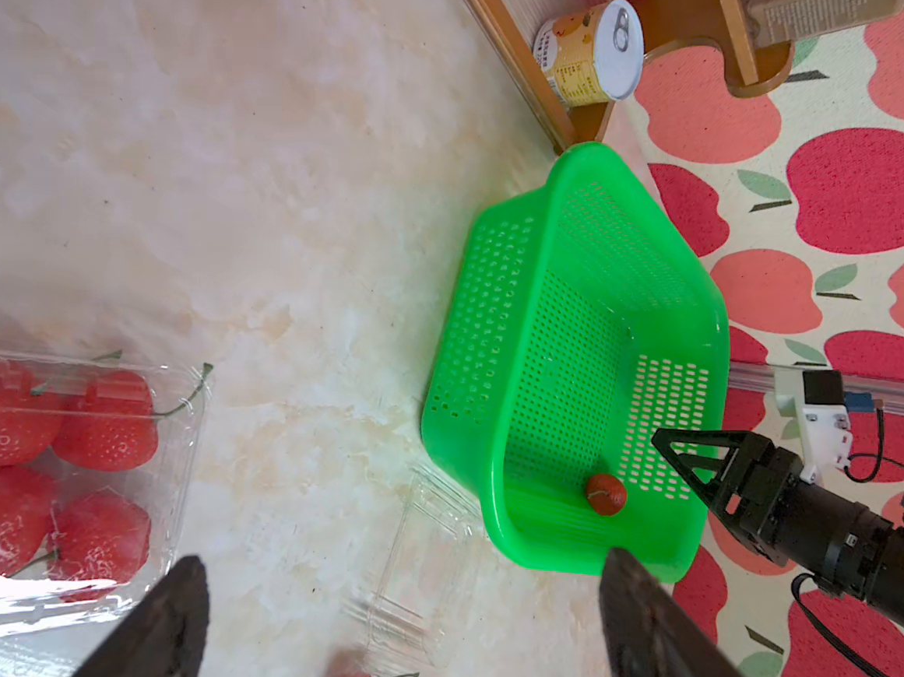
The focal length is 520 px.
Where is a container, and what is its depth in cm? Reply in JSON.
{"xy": [585, 333], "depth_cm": 53.3}
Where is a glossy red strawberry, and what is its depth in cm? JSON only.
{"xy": [103, 527], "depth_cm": 21.1}
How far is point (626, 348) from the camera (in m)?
0.589
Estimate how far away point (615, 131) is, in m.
0.584
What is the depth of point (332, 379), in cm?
33.3
